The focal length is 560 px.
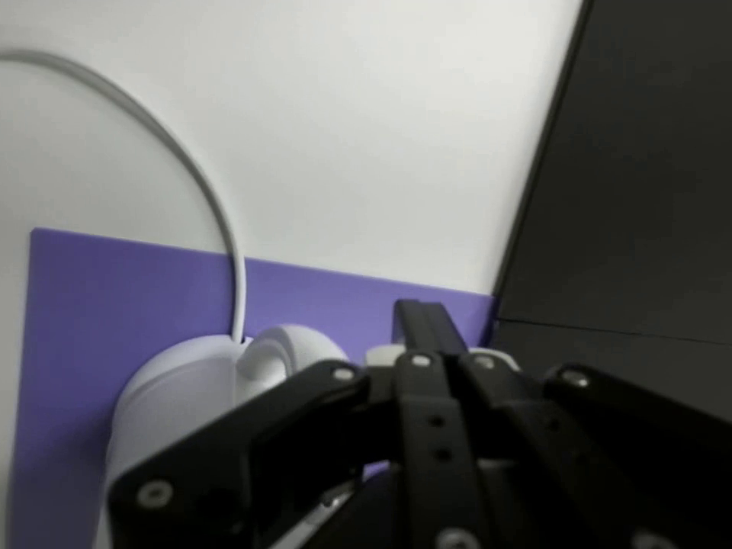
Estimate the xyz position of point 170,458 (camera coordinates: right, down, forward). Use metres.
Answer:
(-0.033, 0.031, 0.091)

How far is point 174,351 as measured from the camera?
1.103 feet

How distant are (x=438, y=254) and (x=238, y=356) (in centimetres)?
14.4

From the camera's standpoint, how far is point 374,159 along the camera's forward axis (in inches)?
13.29

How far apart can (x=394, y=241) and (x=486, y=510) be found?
11.19 inches

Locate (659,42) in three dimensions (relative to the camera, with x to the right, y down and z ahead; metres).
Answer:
(0.178, -0.141, 0.357)

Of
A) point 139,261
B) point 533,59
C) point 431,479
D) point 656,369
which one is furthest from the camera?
point 656,369

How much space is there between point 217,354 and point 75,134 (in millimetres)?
147

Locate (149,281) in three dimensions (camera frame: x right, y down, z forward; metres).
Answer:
(-0.130, 0.004, 0.326)

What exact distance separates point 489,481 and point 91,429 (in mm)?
329

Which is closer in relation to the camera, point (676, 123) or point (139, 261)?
point (139, 261)

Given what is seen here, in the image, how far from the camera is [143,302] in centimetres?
32.9

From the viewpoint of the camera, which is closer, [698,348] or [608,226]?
[608,226]

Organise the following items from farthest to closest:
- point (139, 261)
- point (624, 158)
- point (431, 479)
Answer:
point (624, 158), point (139, 261), point (431, 479)

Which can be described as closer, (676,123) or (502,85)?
(502,85)

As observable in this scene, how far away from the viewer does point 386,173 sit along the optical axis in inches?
13.48

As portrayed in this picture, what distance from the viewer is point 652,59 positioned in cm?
35.9

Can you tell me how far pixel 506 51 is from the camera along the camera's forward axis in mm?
337

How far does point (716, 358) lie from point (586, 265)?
14.9 cm

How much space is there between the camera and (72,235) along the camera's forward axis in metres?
0.306

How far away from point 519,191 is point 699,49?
13.7 centimetres

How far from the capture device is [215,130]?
12.14 inches

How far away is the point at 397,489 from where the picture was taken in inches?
3.52
